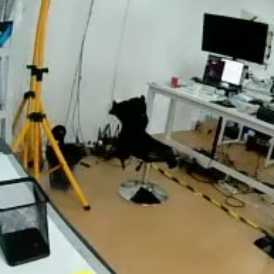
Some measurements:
What's the additional depth of the spot at pixel (107, 250) compared with the holder seen at (20, 216)? Measure in centimeters.
roughly 123 centimetres
what is distance between the spot at pixel (104, 140) and the holder seen at (20, 216)
Measure in centimeters.
roughly 261 centimetres
What's the camera depth reading for the spot at pixel (140, 179)? Measure in centimeters.
roughly 249 centimetres
Can you measure the spot at pixel (220, 111) to the spot at pixel (161, 230)? Measure in centimeters.
roughly 90 centimetres
What is the distance between the spot at pixel (10, 23) and the spot at pixel (107, 250), measured point to point? Measure in centimeters.
roughly 153 centimetres
What's the depth to the spot at pixel (10, 23)? Measure in centimeters.
roughly 175 centimetres
